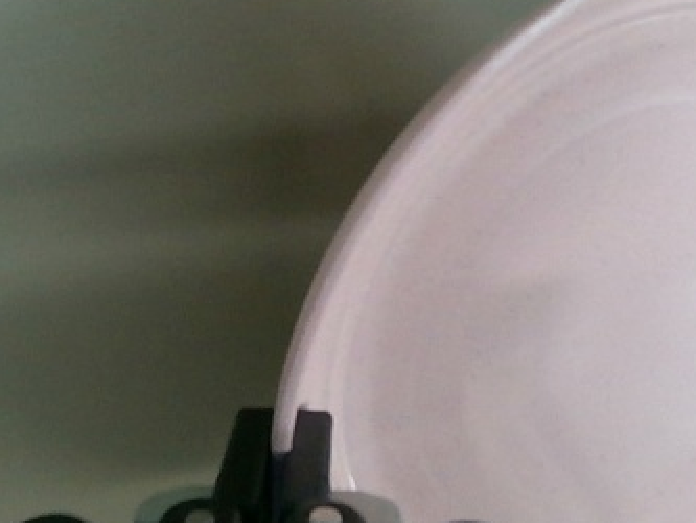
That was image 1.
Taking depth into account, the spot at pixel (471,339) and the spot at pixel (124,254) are 6.3 inches apart.
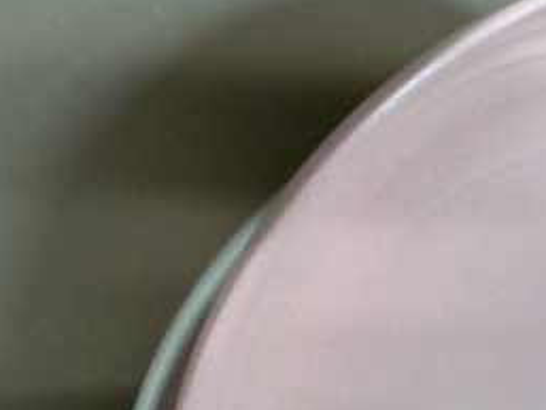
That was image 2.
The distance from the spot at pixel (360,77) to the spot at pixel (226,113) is 1.4 inches.
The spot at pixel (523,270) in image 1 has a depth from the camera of 6.4 inches.
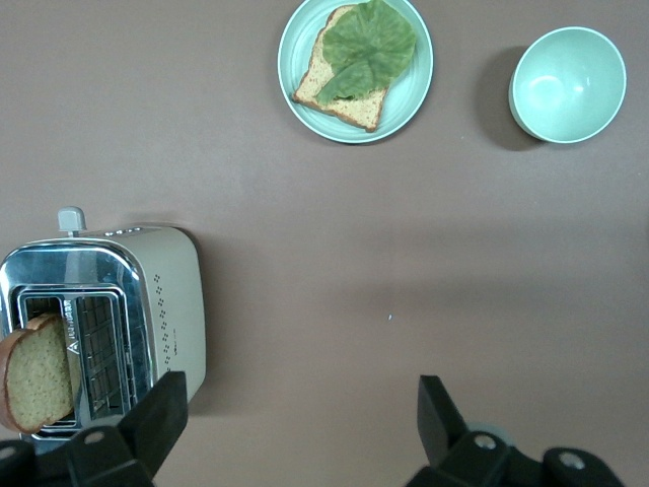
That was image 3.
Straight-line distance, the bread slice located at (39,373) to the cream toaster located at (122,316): 3.7 inches.
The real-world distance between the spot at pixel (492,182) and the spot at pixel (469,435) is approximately 19.3 inches.
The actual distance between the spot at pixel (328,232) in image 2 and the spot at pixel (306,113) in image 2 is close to 2.2 inches.
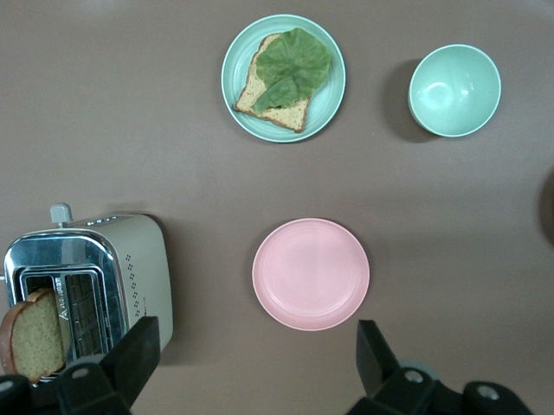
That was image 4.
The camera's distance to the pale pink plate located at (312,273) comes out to 23.3 inches.
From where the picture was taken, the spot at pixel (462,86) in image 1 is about 4.9 inches away.
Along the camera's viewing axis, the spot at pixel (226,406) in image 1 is 13.0 inches out.
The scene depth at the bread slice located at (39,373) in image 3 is 15.1 inches.
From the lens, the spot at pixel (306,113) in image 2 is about 7.9 inches away.
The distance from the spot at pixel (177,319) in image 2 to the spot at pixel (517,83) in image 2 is 3.7 inches.
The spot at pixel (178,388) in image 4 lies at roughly 24.7 inches from the camera.
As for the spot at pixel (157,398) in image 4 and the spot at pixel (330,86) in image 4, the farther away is the spot at pixel (157,398) in image 4.
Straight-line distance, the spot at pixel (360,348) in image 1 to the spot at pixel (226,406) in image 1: 7.2 inches.
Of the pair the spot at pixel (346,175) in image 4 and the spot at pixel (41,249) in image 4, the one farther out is the spot at pixel (346,175) in image 4.
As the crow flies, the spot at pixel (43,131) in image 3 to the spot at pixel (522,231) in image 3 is 26.8 inches.
